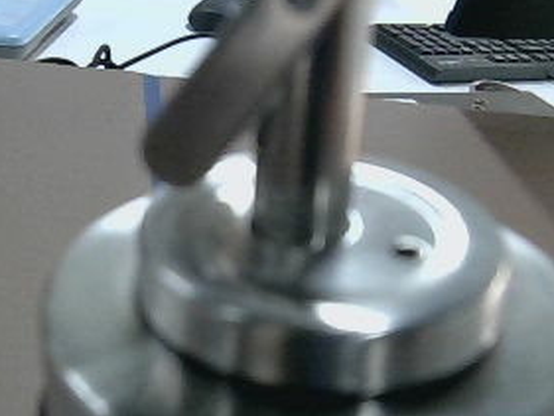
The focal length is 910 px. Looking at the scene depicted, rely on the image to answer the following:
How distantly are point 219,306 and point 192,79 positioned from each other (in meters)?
0.037

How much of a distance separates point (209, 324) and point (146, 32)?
84.8 cm

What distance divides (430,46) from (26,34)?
0.461 m

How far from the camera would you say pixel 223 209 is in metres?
0.177

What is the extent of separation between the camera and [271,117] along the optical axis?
6.39 inches

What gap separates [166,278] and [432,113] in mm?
497

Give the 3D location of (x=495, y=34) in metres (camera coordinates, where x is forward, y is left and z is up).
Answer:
(0.687, -0.156, 0.125)

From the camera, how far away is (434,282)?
16.0 cm

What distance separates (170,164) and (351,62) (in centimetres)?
3.6

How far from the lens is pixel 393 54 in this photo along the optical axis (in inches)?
41.09

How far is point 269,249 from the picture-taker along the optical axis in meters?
0.165

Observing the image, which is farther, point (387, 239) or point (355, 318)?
point (387, 239)

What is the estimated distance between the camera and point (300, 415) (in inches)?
5.92

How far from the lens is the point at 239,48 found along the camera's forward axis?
147 millimetres

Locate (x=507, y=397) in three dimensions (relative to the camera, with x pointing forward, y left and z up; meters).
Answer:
(0.164, -0.040, -0.034)

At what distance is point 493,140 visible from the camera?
61.0 cm

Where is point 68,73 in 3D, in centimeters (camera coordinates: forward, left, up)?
(57.3, 13.2, 8.5)

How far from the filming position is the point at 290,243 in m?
0.167

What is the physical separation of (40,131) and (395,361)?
38.2 cm

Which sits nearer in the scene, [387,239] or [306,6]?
[306,6]
